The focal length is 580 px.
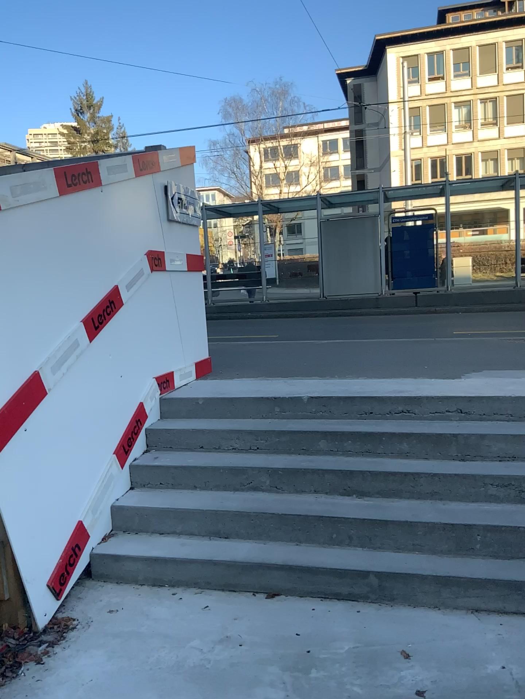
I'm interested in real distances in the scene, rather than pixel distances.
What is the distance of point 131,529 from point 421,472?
5.73ft

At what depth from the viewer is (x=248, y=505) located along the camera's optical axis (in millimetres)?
3449

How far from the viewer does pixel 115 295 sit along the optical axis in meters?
3.86

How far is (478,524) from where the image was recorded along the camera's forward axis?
3.09 metres

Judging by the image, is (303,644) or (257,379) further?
(257,379)

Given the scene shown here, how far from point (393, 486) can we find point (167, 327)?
230 centimetres

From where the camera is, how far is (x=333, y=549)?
316 centimetres

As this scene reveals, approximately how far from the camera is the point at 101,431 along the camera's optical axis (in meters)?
3.61

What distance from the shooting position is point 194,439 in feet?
13.0

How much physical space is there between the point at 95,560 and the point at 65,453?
2.15ft

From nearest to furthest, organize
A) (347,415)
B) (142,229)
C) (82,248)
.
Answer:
(82,248) → (347,415) → (142,229)

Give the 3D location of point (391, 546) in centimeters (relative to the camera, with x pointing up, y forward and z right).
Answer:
(-110, 314, 70)

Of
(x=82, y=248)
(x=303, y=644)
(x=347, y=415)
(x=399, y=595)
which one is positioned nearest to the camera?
(x=303, y=644)

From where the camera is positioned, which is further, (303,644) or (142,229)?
(142,229)

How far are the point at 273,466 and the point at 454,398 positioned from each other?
1303mm

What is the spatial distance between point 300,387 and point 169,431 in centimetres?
100

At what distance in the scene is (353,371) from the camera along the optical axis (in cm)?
464

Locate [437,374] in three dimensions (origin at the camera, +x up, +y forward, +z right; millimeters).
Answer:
(-238, 4293, 1300)

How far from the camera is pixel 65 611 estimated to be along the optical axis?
297 cm

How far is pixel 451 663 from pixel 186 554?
1.46m

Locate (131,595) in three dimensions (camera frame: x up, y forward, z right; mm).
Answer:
(-1350, 3094, -692)

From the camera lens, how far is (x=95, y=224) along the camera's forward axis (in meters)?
3.62

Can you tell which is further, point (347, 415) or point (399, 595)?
point (347, 415)
